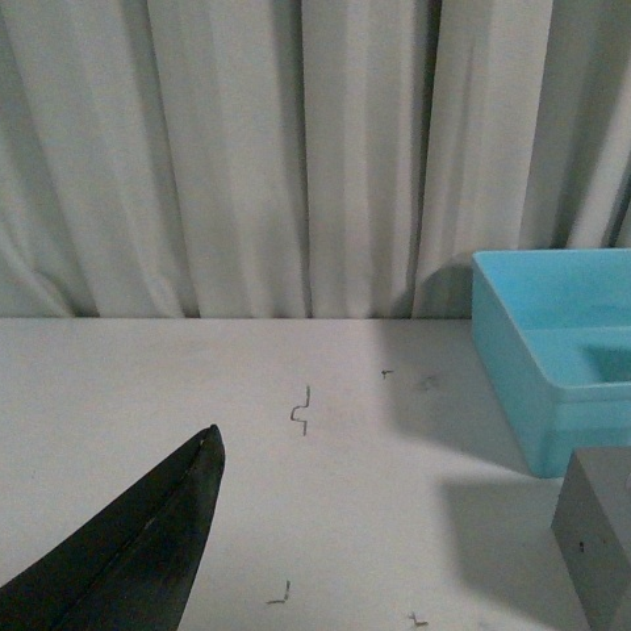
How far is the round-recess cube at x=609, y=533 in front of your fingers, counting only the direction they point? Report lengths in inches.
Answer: 4.7 in forward.
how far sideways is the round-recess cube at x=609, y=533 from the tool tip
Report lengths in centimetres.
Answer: 12.3 cm to the right.
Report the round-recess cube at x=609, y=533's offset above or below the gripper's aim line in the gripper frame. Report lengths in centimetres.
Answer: 18.2 cm down.
